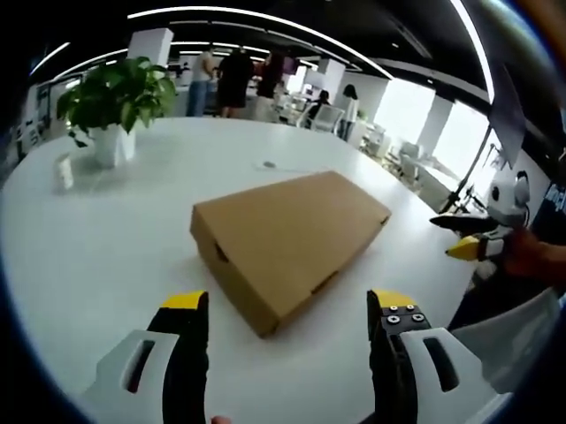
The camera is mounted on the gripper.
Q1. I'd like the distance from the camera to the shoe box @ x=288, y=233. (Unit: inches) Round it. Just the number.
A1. 8

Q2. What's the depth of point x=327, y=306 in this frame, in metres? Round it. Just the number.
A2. 0.24

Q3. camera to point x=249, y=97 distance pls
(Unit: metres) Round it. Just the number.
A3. 2.55

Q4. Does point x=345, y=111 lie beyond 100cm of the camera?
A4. yes

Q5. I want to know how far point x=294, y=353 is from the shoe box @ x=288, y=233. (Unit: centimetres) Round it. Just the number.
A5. 15

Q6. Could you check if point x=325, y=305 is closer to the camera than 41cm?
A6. yes

